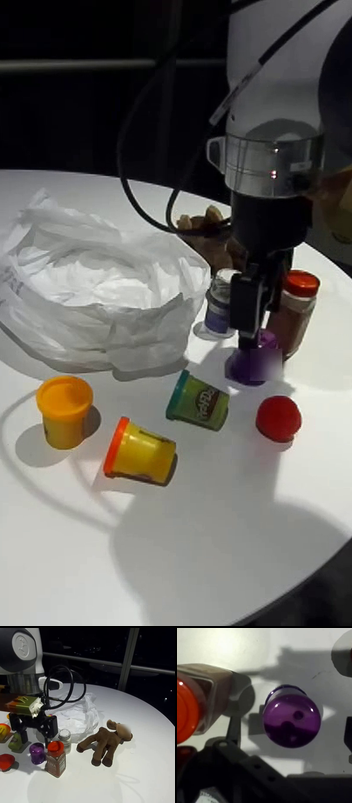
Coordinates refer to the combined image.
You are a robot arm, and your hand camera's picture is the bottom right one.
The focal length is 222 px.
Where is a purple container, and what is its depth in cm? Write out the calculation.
Pixel: (291, 718)
Endpoints: (269, 738), (310, 698)
Size in pixels = sqrt((310 - 269)^2 + (738 - 698)^2) = 57 px
True size ≈ 4.4 cm
Distance from the camera = focal length * true size / size in pixels = 222 * 4.4 / 57 = 17.1 cm
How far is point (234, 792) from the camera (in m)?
0.101
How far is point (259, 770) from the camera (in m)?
0.090
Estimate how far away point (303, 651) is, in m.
0.218
